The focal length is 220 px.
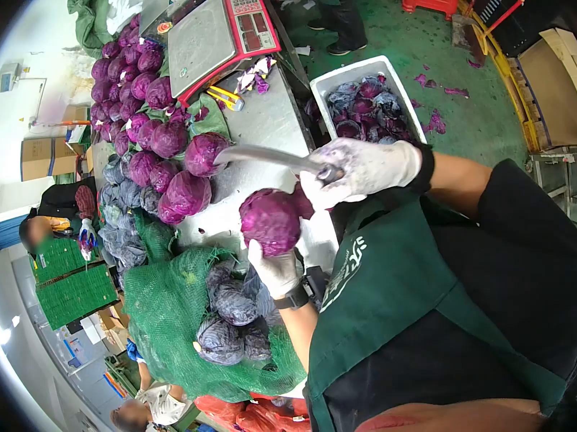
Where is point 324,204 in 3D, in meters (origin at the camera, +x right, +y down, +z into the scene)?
(0.040, -0.013, 0.243)

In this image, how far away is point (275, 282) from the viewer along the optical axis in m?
0.37

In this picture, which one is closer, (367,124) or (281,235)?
(281,235)

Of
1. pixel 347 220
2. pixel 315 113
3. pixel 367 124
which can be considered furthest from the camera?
pixel 315 113

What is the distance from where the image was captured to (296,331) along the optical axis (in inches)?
15.08

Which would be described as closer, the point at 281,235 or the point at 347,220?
the point at 281,235

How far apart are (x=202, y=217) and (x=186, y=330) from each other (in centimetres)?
34.5

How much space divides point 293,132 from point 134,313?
714 mm

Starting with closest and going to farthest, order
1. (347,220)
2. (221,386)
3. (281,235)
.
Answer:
(281,235)
(347,220)
(221,386)

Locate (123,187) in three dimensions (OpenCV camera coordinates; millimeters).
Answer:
(-626, -106, 666)

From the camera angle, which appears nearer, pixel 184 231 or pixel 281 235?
pixel 281 235

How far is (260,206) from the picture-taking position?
1.108 ft

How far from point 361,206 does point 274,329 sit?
1.250 ft

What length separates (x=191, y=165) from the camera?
47.0 cm

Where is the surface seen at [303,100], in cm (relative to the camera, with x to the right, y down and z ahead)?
(7.4, -58.9, 101.8)

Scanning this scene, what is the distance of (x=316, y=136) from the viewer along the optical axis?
3.438 feet

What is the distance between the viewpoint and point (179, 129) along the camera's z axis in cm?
53.8

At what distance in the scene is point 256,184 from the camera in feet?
1.80

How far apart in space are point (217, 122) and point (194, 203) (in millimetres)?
227

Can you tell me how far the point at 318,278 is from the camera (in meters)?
0.40

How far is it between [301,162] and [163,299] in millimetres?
572

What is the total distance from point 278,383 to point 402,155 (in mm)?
691

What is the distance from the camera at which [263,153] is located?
17.4cm
